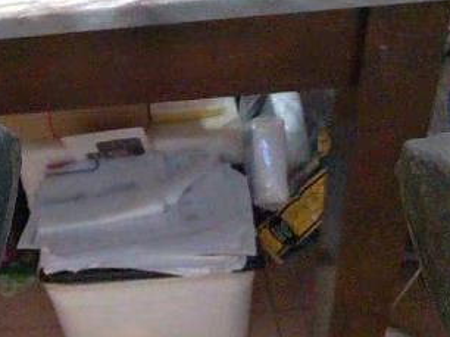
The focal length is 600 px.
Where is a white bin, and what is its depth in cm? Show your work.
Location: (174, 317)
Edges: (60, 323), (249, 311)
Size in pixels = sqrt((249 - 60)**2 + (323 - 311)**2) = 189 px
Real size ~ 27.9 cm
Distance from the camera = focal length * real size / size in pixels = 600 * 27.9 / 189 = 88.6 cm
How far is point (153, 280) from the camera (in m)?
0.806
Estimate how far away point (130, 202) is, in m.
0.863
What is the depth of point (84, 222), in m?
0.835
